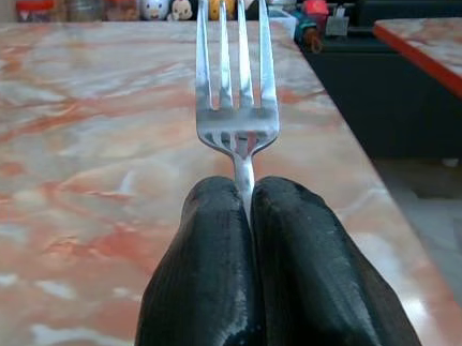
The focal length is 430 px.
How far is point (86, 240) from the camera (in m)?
0.258
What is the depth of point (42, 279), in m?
0.229
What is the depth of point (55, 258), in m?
0.244
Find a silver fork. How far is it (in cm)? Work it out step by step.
Position in the image: (239, 132)
Edge pixels: (196, 109), (277, 109)
Size in the image = 277 - 196 = 81 px
Actual size ≈ 2.4 cm
Distance from the camera = focal length * actual size / size in the image = 430 * 2.4 / 81 = 12.7 cm
